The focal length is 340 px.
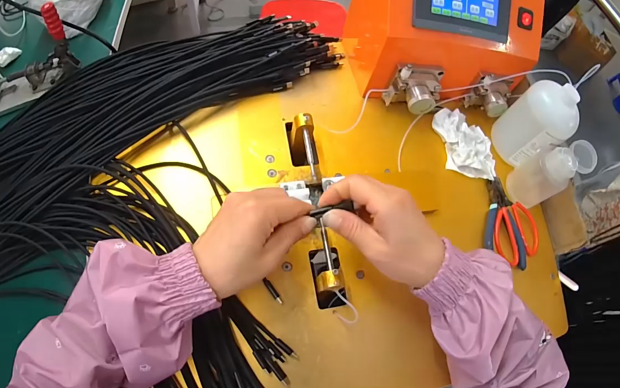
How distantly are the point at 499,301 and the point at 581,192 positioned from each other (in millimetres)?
905

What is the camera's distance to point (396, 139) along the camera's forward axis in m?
0.402

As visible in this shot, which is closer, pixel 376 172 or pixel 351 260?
pixel 351 260

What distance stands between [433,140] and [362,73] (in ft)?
0.435

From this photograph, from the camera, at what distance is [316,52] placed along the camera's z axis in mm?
411

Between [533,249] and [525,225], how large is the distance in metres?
0.034

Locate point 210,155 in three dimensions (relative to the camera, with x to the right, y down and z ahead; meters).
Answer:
(-0.109, -0.044, 0.366)

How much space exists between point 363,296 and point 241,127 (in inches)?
9.14

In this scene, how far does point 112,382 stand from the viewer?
0.220 m

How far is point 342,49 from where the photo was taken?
45.7 cm

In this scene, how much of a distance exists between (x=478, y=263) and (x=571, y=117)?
0.805ft

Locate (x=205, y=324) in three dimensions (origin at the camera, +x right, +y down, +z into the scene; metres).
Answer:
(-0.095, 0.116, 0.281)

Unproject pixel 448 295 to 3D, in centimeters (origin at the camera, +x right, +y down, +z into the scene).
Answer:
(10.9, 7.7, 24.2)

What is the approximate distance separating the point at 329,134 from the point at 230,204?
0.184 meters

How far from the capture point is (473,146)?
410 mm

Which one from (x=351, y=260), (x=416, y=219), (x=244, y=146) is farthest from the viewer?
(x=244, y=146)

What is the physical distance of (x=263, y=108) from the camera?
39.9 centimetres

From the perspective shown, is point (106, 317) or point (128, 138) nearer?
point (106, 317)

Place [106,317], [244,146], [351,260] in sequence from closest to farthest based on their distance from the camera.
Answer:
[106,317] → [351,260] → [244,146]

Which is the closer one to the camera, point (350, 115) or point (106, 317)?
point (106, 317)

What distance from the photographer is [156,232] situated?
0.309m

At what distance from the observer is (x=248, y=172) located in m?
0.363

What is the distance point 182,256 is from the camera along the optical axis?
23.9 cm
